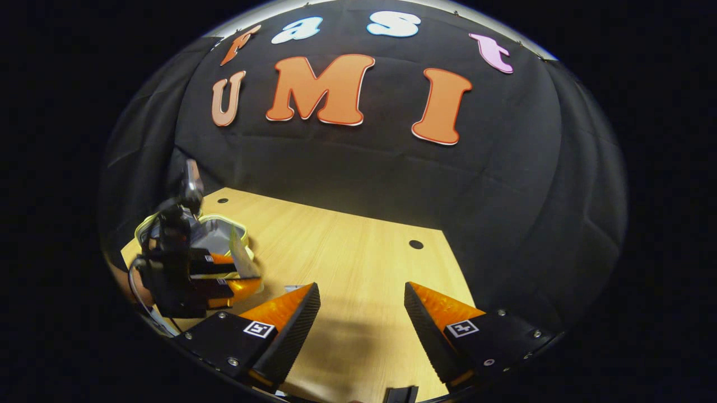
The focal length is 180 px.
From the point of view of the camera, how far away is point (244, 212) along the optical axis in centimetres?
61.2

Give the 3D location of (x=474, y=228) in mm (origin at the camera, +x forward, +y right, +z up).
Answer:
(644, 481, -103)

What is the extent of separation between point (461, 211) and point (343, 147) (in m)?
0.52

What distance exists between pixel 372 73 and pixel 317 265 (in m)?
0.67

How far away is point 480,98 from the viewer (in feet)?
1.23

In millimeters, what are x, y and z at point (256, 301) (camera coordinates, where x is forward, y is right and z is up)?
(290, -227, -237)

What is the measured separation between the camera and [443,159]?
0.53m

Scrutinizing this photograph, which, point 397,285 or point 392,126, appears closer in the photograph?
point 397,285

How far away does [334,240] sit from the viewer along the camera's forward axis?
556 millimetres

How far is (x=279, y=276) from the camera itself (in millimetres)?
381

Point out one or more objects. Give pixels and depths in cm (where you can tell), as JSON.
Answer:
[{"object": "suitcase", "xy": [238, 226], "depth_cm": 43.1}, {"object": "tube", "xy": [240, 254]}]

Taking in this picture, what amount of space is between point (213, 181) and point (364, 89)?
0.95 metres

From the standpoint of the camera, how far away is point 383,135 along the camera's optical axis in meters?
0.53

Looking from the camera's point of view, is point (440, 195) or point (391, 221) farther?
point (391, 221)

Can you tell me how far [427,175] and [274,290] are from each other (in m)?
0.59

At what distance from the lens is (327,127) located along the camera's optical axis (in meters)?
0.54

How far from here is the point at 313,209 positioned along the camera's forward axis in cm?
72.7

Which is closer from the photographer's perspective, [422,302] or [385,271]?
[422,302]
